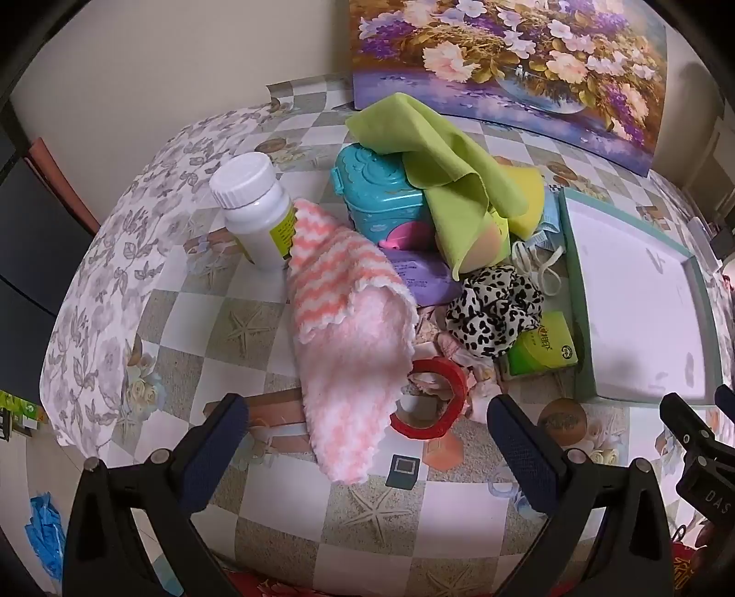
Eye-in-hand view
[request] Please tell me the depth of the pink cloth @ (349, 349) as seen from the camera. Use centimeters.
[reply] 17.7 centimeters
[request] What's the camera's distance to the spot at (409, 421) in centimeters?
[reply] 18.8 centimeters
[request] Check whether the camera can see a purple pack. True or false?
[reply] True
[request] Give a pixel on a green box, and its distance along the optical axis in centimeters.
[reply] (545, 345), 17.7 centimeters
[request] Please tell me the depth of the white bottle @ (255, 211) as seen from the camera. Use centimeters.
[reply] 18.6 centimeters
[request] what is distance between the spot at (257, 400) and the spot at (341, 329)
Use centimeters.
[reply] 9.3 centimeters
